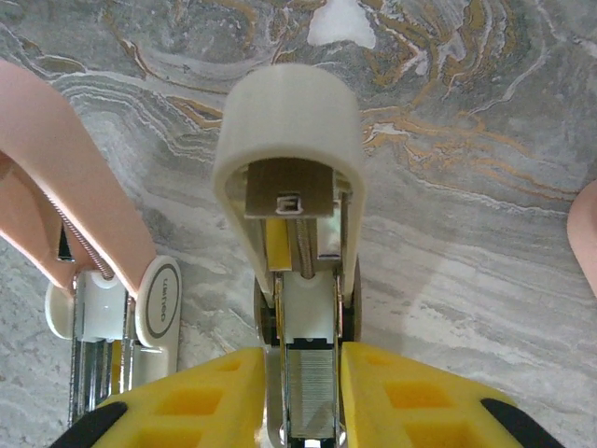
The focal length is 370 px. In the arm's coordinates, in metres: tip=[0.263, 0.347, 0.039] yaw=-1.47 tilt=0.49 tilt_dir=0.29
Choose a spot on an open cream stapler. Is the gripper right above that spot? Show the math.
Open cream stapler: at (290, 112)
Spot straight below the gripper: (305, 357)
Gap right in the image: about 0.005 m (measured parallel to the ground, though from here the point appears left of the landing spot)
Gap up in the image: about 0.047 m
Image right, in the arm's axes = (cos(yaw), sin(yaw)) = (cos(-1.47), sin(-1.47)) = (0.101, -0.995)
Image up, in the arm's axes = (-sin(yaw), cos(yaw)) = (0.995, 0.101)
Move = gap right * image right + gap up * image up = 0.005 * (0.101, -0.995) + 0.047 * (0.995, 0.101) = (0.047, 0.000) m
Target = tip + move = (0.263, 0.347) + (0.047, 0.000) = (0.310, 0.347) m
Distance to move = sqrt(0.047^2 + 0.000^2) = 0.047 m
Lined up (within 0.02 m)? 0.047 >= 0.02, so no
